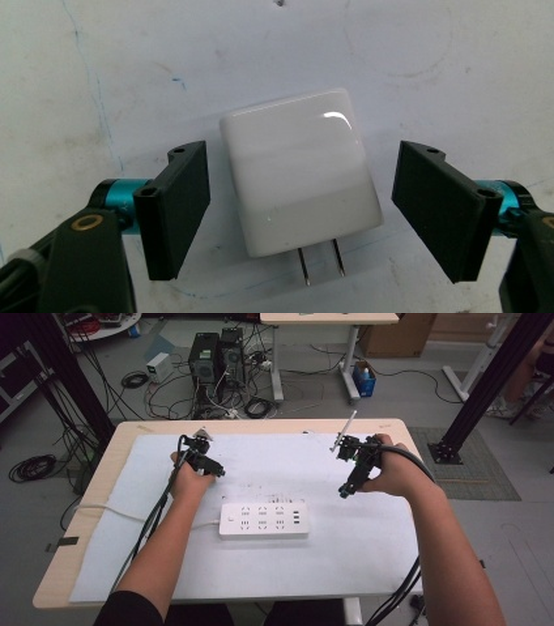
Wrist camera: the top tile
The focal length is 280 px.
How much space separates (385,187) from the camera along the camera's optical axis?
0.390 ft

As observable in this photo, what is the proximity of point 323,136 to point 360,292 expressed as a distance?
0.07 m

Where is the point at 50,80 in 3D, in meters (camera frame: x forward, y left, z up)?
(0.122, 0.098, 0.033)

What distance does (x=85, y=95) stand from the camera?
0.12 meters

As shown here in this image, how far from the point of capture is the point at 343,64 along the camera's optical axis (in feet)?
0.41

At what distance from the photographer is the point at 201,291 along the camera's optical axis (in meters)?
0.11

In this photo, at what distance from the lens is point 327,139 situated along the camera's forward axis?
9.9 centimetres

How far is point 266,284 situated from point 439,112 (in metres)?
0.10

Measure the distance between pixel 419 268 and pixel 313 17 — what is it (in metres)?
0.12

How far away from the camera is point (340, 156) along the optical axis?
0.10m

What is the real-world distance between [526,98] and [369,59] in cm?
7.2

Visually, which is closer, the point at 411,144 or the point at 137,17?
the point at 411,144

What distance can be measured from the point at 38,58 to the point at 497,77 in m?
0.20

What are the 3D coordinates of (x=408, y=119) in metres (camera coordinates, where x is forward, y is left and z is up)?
(0.123, -0.057, 0.016)

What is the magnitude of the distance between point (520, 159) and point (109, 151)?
0.575 feet

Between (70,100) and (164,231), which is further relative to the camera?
(70,100)

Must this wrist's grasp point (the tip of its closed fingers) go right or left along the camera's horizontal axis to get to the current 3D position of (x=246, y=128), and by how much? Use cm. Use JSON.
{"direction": "left", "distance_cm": 2.1}

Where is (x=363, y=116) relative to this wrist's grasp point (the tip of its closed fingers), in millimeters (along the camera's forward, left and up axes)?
(11, -28, 19)

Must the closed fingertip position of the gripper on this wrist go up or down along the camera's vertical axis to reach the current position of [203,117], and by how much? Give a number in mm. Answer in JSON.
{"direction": "up", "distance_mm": 18}

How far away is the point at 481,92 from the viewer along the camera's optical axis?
0.408 ft

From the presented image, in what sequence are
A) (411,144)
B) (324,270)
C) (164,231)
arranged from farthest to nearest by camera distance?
(324,270)
(411,144)
(164,231)

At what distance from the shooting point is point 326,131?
0.10m

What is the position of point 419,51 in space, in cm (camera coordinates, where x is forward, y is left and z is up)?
(12.6, -6.3, 4.7)

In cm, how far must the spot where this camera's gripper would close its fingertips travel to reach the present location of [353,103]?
3.6

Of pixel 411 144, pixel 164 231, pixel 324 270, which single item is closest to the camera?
pixel 164 231

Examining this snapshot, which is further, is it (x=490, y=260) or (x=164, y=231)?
(x=490, y=260)

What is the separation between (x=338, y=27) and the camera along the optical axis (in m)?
0.13
